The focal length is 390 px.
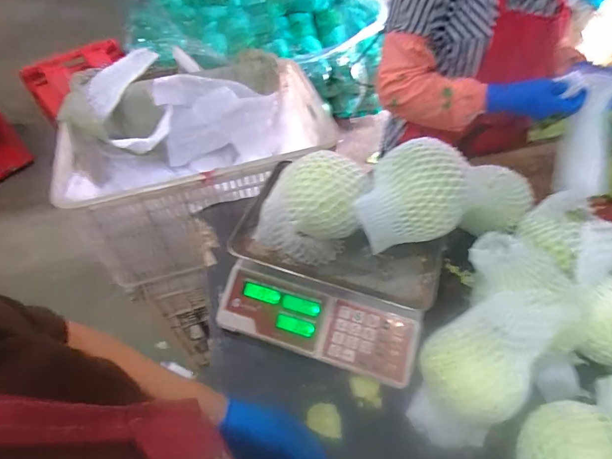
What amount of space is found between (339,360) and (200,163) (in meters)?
0.74

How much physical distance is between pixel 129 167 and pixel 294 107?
47.9 cm

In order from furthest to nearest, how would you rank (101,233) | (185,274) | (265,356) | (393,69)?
(185,274)
(101,233)
(393,69)
(265,356)

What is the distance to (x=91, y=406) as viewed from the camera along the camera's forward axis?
24.2cm

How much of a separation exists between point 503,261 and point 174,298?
0.84 meters

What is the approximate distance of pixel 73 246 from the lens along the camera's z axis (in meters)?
1.73

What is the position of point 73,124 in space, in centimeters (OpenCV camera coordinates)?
(-56.0, -25.5, 94.8)

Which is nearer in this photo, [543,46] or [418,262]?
[418,262]

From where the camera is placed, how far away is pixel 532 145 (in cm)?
91.3

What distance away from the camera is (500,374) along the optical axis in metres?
0.48

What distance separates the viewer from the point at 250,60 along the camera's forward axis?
3.572 feet

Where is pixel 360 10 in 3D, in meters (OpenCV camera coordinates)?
(0.314, -1.249, 2.165)

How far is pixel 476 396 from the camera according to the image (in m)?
0.50

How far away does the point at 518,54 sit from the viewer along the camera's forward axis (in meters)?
0.72

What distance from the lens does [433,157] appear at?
0.56 m

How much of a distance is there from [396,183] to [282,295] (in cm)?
25.2

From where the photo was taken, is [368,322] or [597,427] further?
[368,322]

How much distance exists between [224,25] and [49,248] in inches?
51.26

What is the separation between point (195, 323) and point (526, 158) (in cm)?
98.4

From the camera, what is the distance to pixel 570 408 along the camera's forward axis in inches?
18.87

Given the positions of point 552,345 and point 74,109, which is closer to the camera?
point 552,345

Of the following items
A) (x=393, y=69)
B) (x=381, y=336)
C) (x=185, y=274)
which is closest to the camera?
(x=381, y=336)

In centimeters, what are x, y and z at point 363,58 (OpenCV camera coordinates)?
(27.9, -83.1, 185.3)
